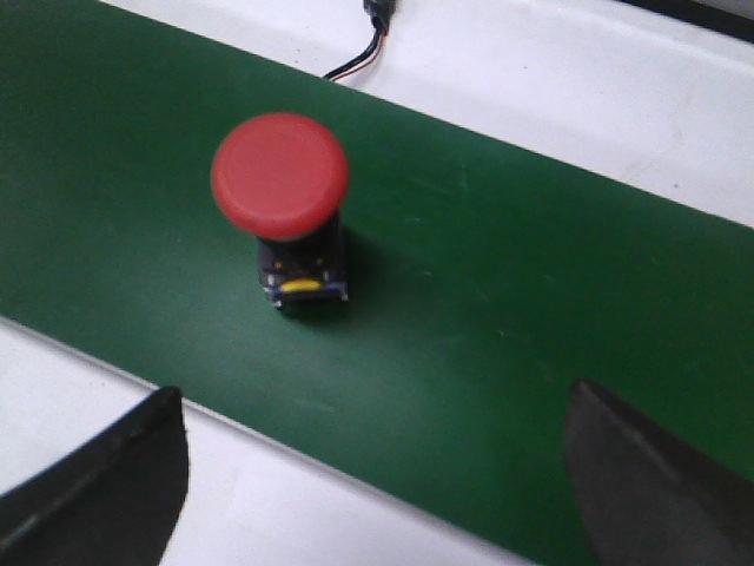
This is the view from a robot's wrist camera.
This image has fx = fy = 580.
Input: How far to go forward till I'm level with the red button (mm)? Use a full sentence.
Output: The red button lies ahead of the gripper tips, along the gripper axis, by 62mm.
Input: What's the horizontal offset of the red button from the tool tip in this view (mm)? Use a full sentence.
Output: The side offset from the fingertips to the red button works out to 29mm to the left.
